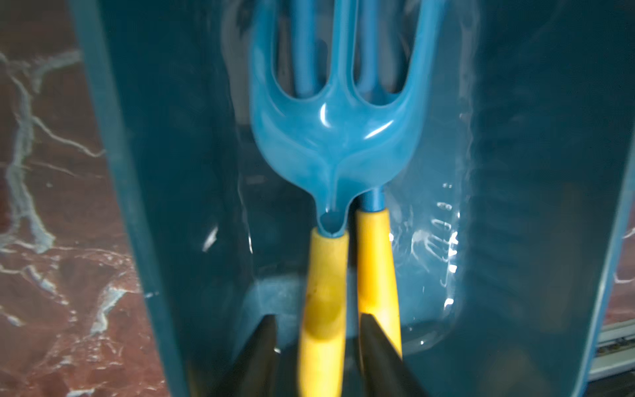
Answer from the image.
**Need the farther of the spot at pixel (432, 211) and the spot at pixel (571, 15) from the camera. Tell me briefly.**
the spot at pixel (432, 211)

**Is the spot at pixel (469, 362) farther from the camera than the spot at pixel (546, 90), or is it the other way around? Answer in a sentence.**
My answer is the spot at pixel (469, 362).

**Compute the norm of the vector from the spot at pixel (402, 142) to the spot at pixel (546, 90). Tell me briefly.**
Estimated: 0.063m.

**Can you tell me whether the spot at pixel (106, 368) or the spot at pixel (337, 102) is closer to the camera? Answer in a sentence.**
I'd say the spot at pixel (337, 102).

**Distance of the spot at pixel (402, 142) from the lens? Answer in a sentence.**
The camera is 0.098m from the spot at pixel (402, 142).

